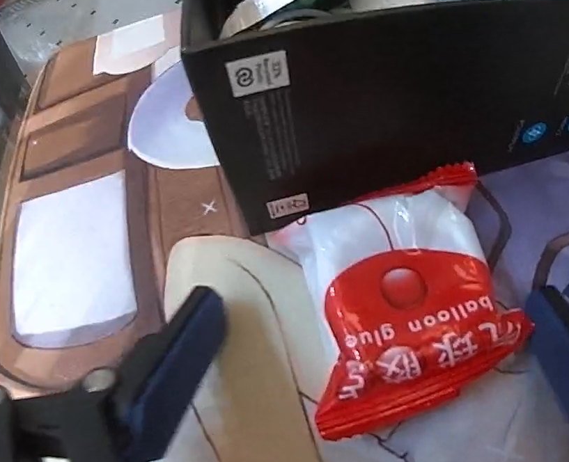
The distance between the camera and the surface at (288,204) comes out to 13 cm.
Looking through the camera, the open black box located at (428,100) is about 10 cm away.
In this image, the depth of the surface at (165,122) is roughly 18 cm.
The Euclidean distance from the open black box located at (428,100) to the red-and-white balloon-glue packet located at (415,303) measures 5 cm.
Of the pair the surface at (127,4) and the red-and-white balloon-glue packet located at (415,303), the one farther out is the surface at (127,4).
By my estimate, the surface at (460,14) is 8 cm from the camera.
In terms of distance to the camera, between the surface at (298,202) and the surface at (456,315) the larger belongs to the surface at (298,202).
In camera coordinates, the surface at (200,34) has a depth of 9 cm.
